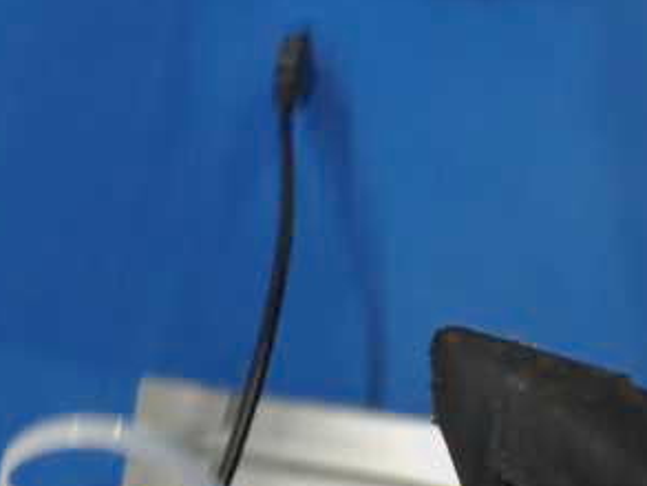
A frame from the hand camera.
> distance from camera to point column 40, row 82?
39.9 centimetres
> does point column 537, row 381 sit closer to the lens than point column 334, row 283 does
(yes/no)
Yes
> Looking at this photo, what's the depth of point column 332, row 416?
31.3 centimetres
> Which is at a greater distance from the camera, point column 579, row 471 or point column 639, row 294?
Point column 639, row 294
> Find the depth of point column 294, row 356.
35.6 centimetres
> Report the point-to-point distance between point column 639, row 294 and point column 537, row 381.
26.9 centimetres
